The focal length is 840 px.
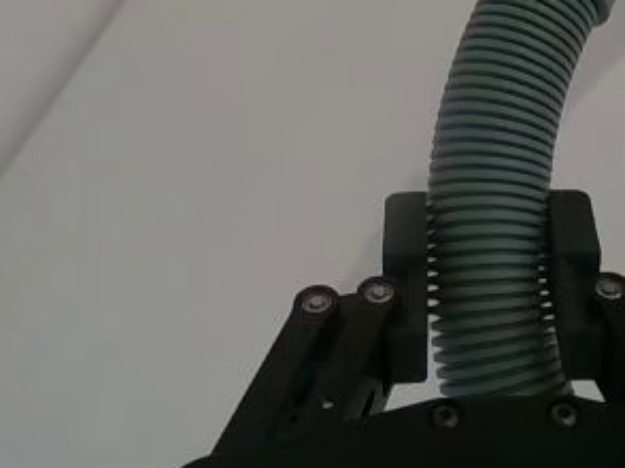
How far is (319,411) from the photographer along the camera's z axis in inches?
4.82

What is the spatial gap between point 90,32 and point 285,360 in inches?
13.60

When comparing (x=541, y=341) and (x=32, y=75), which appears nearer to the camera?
(x=541, y=341)

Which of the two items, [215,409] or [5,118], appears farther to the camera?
[5,118]

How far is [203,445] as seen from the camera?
0.342 m

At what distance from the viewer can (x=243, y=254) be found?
0.361m

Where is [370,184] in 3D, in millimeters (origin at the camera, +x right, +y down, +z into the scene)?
(24, -21, 346)

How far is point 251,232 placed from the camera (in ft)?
1.189

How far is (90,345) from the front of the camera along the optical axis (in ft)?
1.233

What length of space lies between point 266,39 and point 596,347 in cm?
28.5

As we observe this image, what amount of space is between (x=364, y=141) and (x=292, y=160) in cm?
3.3

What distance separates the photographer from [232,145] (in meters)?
0.380

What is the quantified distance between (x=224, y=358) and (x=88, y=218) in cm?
9.9

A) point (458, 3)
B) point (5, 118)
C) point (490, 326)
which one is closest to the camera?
point (490, 326)

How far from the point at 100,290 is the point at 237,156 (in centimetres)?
8.0

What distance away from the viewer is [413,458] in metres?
0.106

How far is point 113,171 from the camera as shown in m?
0.401

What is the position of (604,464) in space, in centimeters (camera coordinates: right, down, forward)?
(3.6, 2.8, 10.2)

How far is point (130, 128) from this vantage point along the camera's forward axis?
406 millimetres

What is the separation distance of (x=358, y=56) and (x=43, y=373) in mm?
188

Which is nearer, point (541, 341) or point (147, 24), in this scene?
point (541, 341)

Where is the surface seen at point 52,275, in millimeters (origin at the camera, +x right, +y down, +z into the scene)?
(-112, 17, 396)

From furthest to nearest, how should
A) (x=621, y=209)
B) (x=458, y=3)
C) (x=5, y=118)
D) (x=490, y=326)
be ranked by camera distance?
1. (x=5, y=118)
2. (x=458, y=3)
3. (x=621, y=209)
4. (x=490, y=326)
